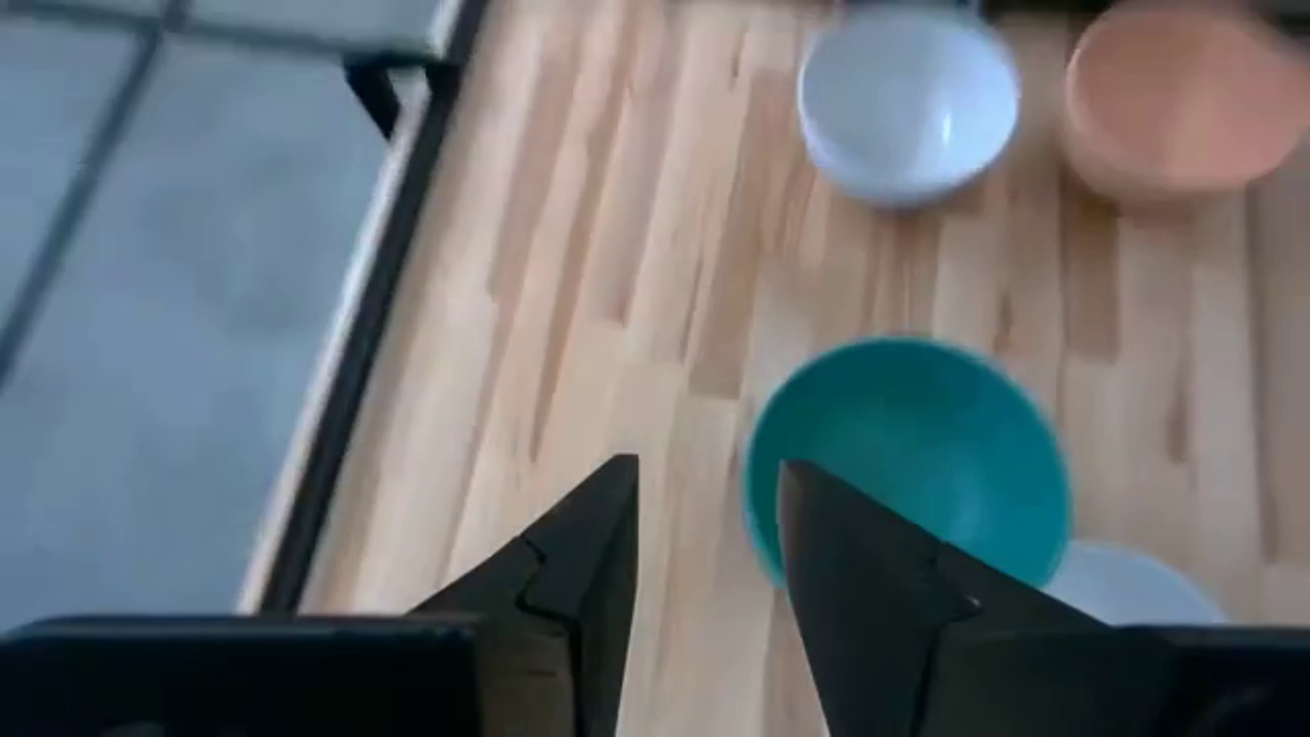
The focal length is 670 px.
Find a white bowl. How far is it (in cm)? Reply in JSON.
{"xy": [907, 93], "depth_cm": 51.0}
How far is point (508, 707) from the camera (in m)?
0.039
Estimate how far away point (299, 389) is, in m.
1.405
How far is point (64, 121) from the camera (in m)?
1.637
